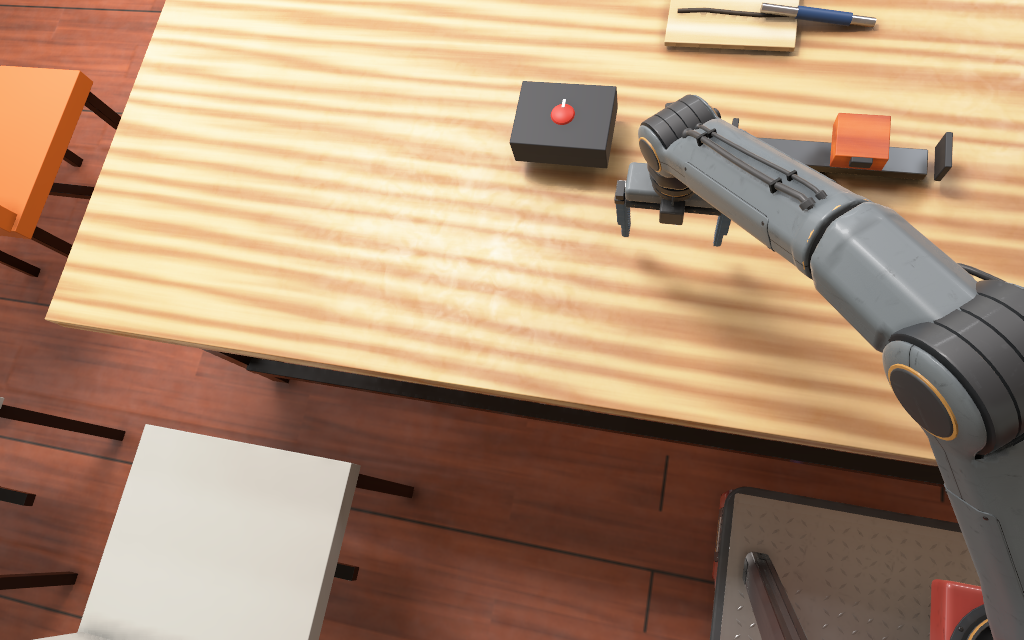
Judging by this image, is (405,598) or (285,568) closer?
(285,568)

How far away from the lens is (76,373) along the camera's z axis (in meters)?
2.166

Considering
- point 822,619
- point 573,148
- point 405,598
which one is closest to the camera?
point 573,148

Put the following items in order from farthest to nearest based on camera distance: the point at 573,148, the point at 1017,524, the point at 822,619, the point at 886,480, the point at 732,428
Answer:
1. the point at 886,480
2. the point at 822,619
3. the point at 573,148
4. the point at 732,428
5. the point at 1017,524

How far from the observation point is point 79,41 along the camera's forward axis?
257.9 cm

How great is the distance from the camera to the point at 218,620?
1.362 m

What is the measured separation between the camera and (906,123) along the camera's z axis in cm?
115.5

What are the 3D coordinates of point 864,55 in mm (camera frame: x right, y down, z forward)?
(597, -448, 1204)

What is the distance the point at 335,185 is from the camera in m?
1.311

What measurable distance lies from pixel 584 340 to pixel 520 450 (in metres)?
0.788

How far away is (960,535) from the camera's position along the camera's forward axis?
145.9cm

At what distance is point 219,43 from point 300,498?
943 mm

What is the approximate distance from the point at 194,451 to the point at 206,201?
1.704 feet

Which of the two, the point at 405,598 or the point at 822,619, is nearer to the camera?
the point at 822,619

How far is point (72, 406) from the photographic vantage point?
2134 millimetres

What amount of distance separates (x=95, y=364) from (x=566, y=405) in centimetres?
169.3

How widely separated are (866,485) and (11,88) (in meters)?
2.394

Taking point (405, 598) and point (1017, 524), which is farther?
point (405, 598)

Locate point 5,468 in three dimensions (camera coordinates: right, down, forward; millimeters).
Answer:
(-1505, 441, 2111)

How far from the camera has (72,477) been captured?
206.4 cm

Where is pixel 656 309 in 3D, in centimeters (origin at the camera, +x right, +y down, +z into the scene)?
(23.1, -1.7, 113.6)

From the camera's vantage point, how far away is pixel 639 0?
1.315m

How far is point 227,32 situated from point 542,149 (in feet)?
2.531
